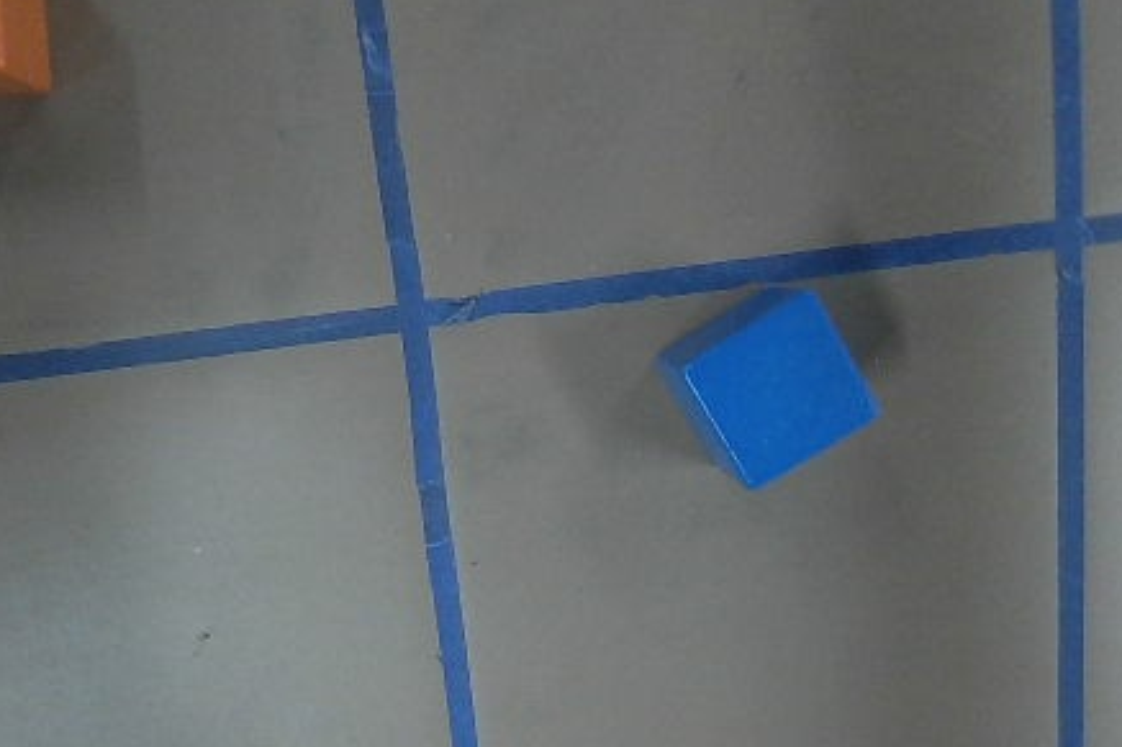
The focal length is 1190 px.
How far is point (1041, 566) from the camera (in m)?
0.45
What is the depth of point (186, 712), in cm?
46.3
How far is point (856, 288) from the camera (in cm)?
43.1
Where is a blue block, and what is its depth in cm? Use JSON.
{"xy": [766, 381], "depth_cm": 38.8}
